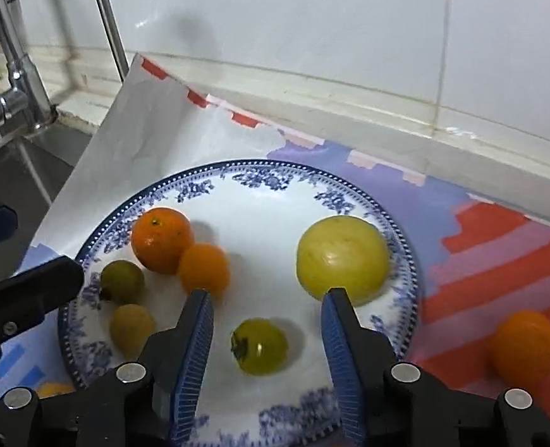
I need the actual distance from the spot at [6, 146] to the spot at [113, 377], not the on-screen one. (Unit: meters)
about 0.536 metres
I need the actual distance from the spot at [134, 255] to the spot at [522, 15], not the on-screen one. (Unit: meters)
about 0.294 metres
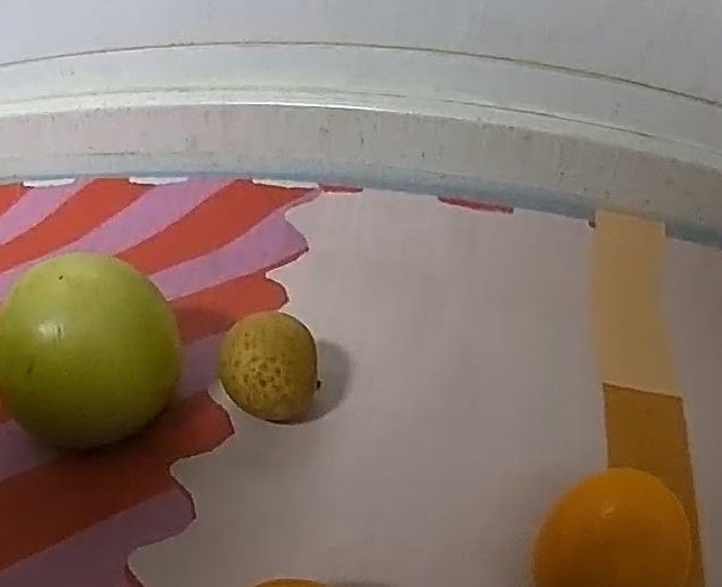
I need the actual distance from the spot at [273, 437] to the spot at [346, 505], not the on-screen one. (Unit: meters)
about 0.028 metres
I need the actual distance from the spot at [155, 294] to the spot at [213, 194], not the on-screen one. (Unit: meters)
about 0.097 metres
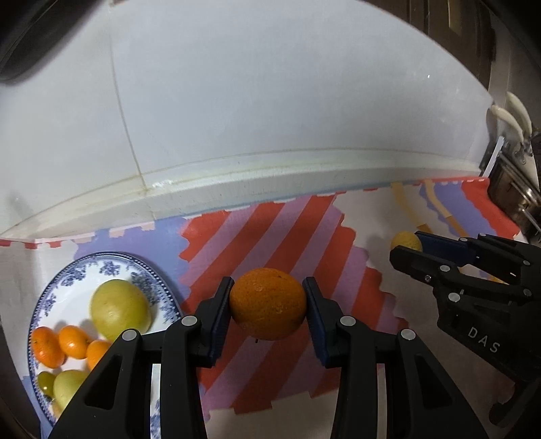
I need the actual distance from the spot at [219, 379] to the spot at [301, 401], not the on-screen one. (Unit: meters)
about 0.059 metres
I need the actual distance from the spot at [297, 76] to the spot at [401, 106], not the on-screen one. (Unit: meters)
about 0.146 metres
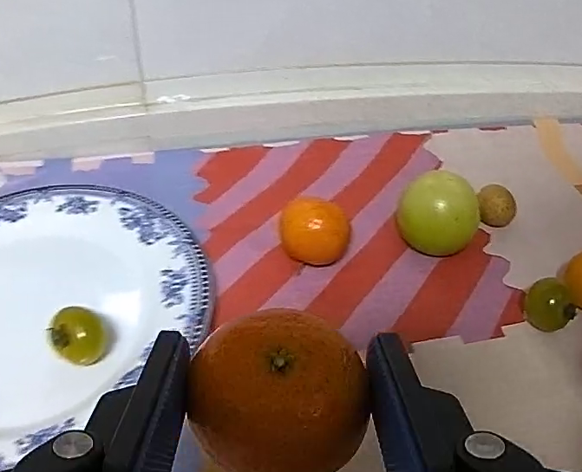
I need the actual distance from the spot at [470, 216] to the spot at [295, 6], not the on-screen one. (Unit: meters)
about 0.184 metres
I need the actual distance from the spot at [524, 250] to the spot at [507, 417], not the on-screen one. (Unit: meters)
about 0.124 metres
